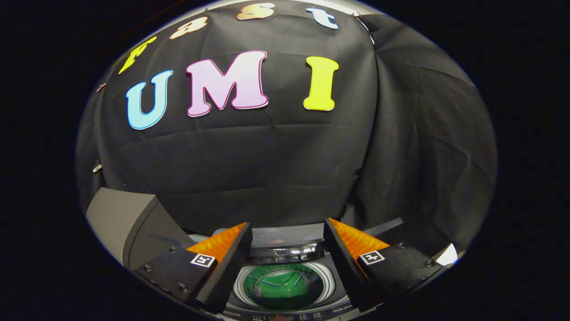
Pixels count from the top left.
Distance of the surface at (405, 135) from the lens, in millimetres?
519 mm or so.
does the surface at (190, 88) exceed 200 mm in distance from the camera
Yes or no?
yes
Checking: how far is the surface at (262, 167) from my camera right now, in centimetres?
It's about 68.5 cm away.
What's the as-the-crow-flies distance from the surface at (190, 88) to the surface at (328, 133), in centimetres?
Around 70.1 cm.
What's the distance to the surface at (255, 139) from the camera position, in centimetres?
It's 62.4 cm away.
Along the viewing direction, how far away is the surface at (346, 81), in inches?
Maybe 22.6 in.
